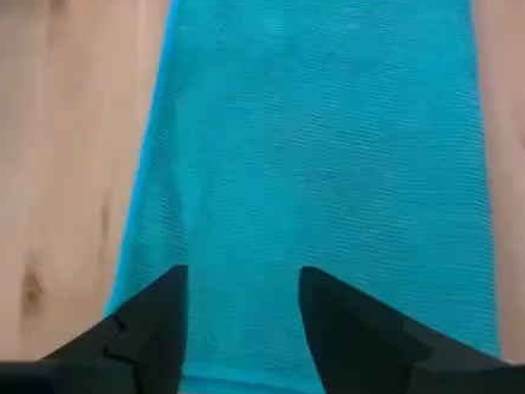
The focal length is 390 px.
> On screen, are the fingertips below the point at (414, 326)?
No.
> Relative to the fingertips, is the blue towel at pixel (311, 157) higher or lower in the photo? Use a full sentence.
In the photo, the blue towel at pixel (311, 157) appears higher than the fingertips.
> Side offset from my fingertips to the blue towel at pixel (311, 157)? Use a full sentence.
Relative to the jaws, the side-to-side position of the blue towel at pixel (311, 157) is 3.4 centimetres right.
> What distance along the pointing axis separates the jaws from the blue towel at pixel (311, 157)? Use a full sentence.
Along where the gripper points, the separation between its tips and the blue towel at pixel (311, 157) is 7.1 centimetres.
